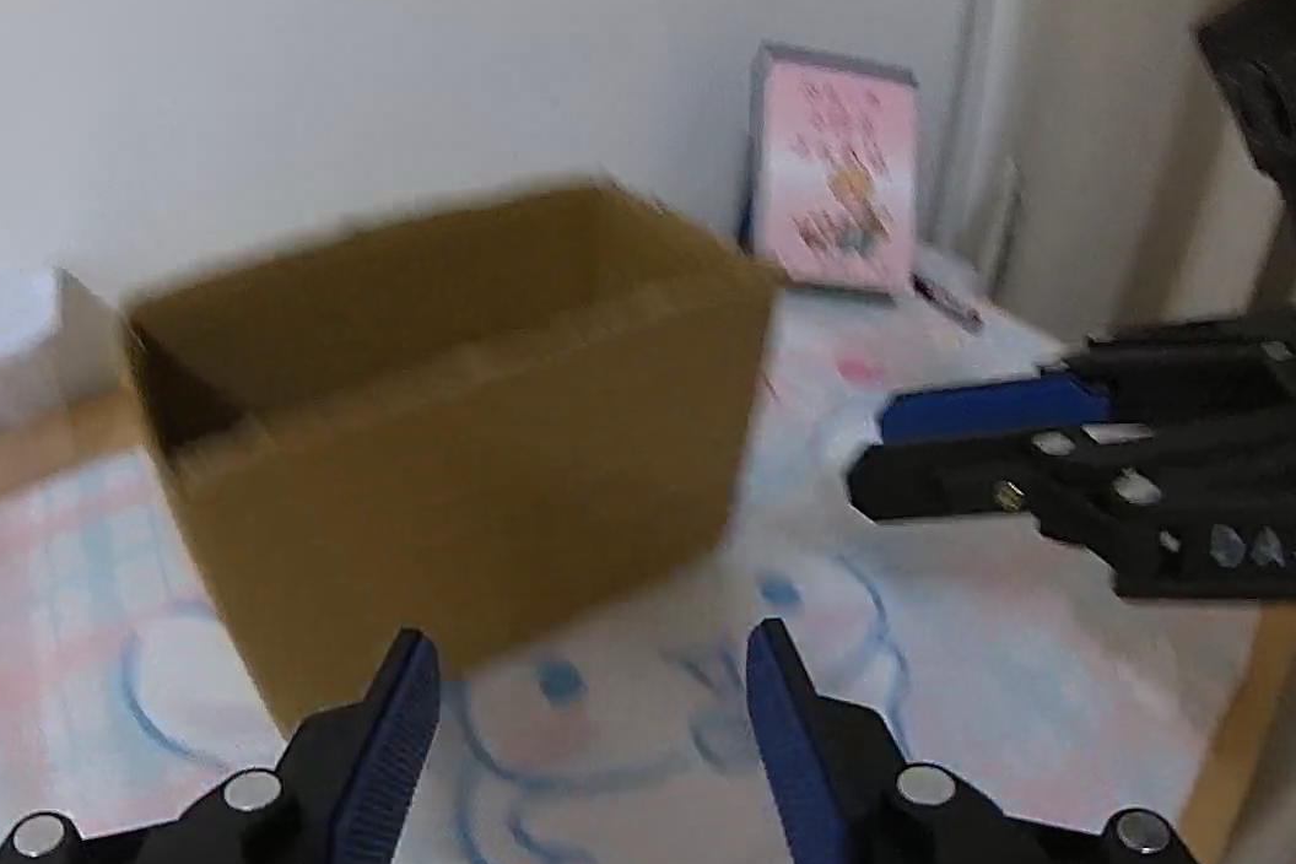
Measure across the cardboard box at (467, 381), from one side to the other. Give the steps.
Actual span ≈ 14.2 cm
Edges: (416, 218), (547, 631)
Span in pixels = √((547 - 416)² + (631 - 218)²) = 433 px
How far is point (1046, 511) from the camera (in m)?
0.124
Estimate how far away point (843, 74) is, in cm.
42.2
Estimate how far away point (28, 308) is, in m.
0.282
